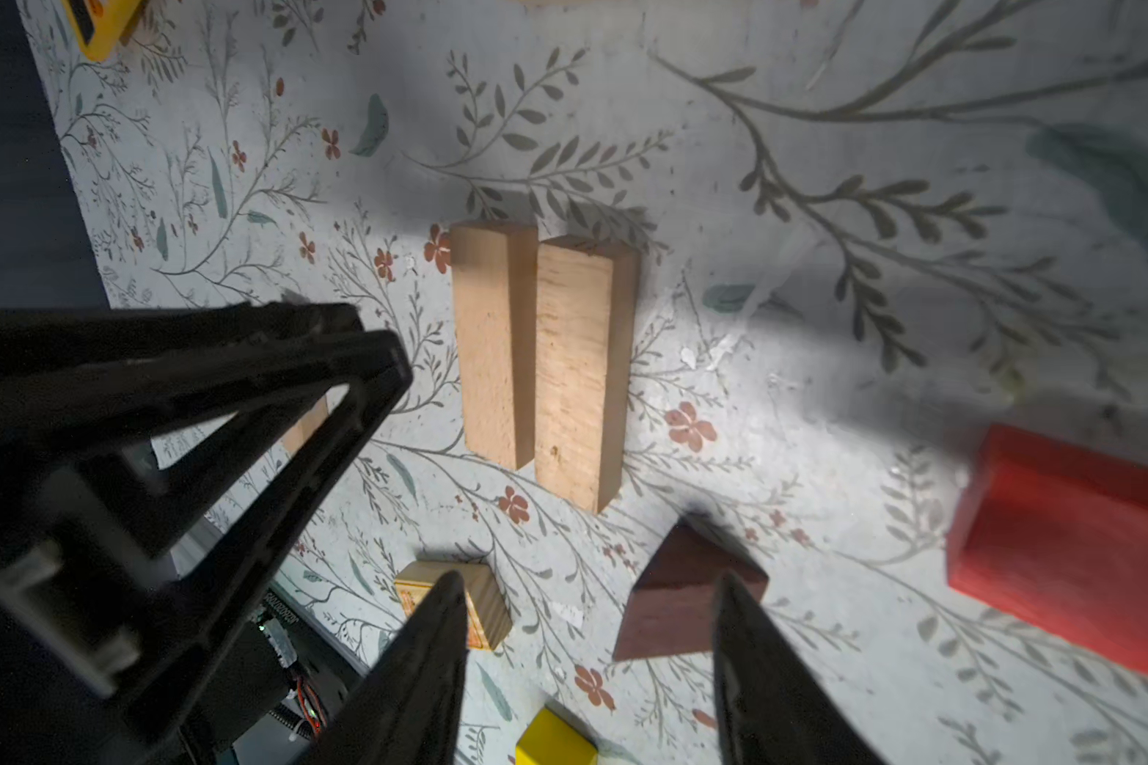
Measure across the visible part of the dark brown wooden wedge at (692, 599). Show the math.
True size ≈ 3.4 cm
Opposite edges: (655, 656), (725, 549)
Size in pixels = √((725 − 655)² + (656 − 549)²) = 128 px
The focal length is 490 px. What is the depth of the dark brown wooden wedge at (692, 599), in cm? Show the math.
Depth = focal length × true size ÷ size in pixels = 490 × 3.4 ÷ 128 = 13.0 cm
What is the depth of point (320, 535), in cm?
31.0
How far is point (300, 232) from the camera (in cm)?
23.0
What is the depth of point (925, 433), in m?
0.106
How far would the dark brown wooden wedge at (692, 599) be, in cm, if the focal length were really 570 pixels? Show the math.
Depth = focal length × true size ÷ size in pixels = 570 × 3.4 ÷ 128 = 15.1 cm
